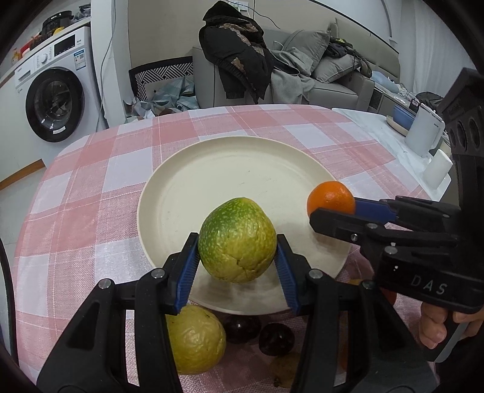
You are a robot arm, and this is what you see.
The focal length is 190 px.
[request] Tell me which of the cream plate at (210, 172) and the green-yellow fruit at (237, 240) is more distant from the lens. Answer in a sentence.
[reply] From the camera's viewpoint, the farther of the cream plate at (210, 172) and the green-yellow fruit at (237, 240) is the cream plate.
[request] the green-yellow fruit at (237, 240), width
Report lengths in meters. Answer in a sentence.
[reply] The green-yellow fruit at (237, 240) is approximately 0.045 meters in width.
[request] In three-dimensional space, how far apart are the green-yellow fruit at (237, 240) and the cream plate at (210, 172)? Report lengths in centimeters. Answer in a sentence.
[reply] The distance separating the green-yellow fruit at (237, 240) and the cream plate at (210, 172) is roughly 12.8 centimeters.
